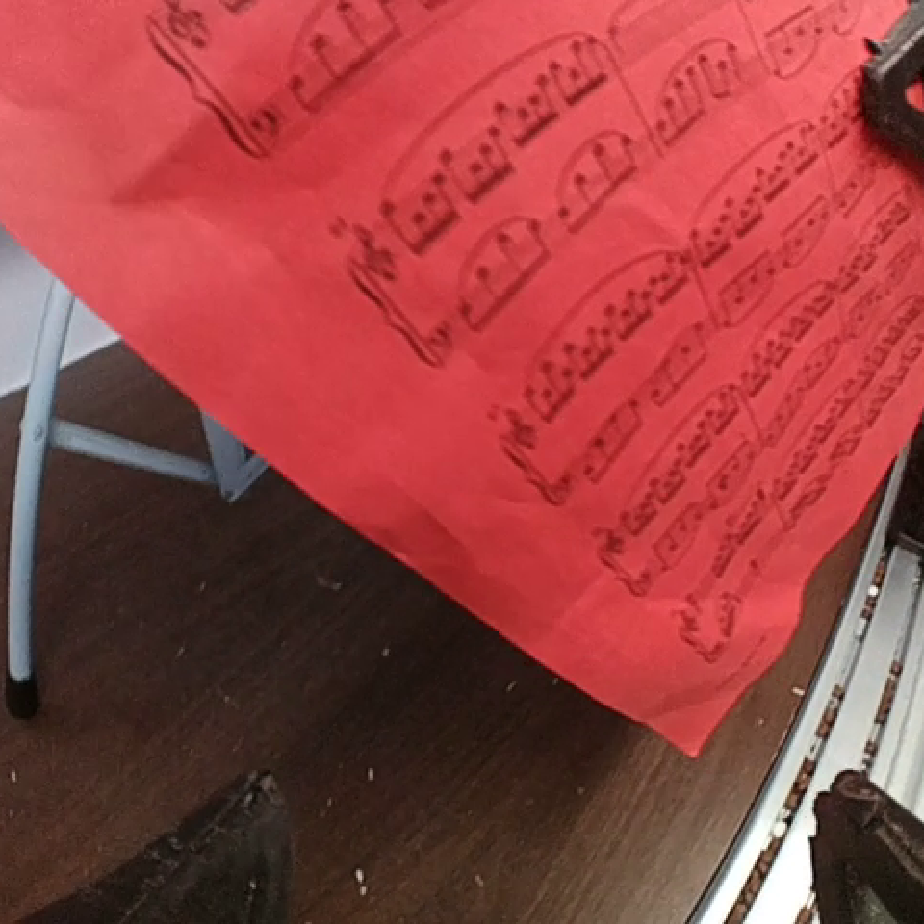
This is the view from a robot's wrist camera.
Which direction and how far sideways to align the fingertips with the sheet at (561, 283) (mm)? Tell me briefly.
1 mm right, more or less.
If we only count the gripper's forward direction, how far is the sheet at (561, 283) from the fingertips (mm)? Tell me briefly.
About 55 mm, forward only.
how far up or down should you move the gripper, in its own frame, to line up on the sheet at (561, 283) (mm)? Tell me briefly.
Around 72 mm up, I think.
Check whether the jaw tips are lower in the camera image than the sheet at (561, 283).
Yes.
